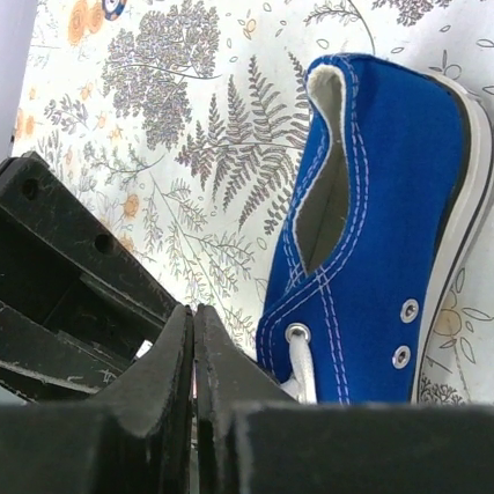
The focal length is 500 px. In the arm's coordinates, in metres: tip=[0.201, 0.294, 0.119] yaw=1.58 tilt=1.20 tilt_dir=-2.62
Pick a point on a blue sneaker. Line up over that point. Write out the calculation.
Blue sneaker: at (392, 191)
Going straight down, the gripper lands at: (296, 312)
Offset right in the picture ≈ 0.027 m
Offset up in the picture ≈ 0.042 m
Picture right, in the arm's axes = (cos(yaw), sin(yaw)) = (cos(1.58), sin(1.58)) = (-0.009, 1.000)
Picture up, in the arm's axes = (-sin(yaw), cos(yaw)) = (-1.000, -0.009)
Move = offset right × picture right + offset up × picture up = 0.027 × (-0.009, 1.000) + 0.042 × (-1.000, -0.009) = (-0.042, 0.027) m
New position = tip + move = (0.201, 0.294) + (-0.042, 0.027) = (0.159, 0.321) m
Distance to move = √((-0.042)² + 0.027²) = 0.050 m
Lined up already (within 0.02 m)? 0.050 ≥ 0.02, so no
